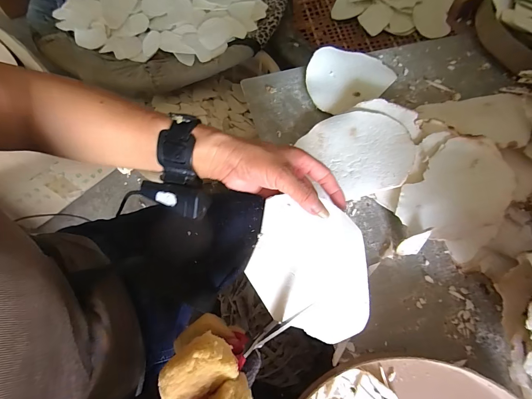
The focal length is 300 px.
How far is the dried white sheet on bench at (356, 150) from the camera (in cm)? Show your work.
Edges: (333, 116), (399, 186)
Actual size ≈ 14.0 cm
Size in pixels = √((399 - 333)² + (186 - 116)²) = 96 px
Distance = focal length × actual size / size in pixels = 300 × 14.0 / 96 = 43.8 cm
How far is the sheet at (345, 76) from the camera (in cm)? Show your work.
Edges: (305, 77), (397, 77)
Actual size ≈ 15.6 cm
Size in pixels = 397 - 305 = 92 px
Distance = focal length × actual size / size in pixels = 300 × 15.6 / 92 = 50.9 cm
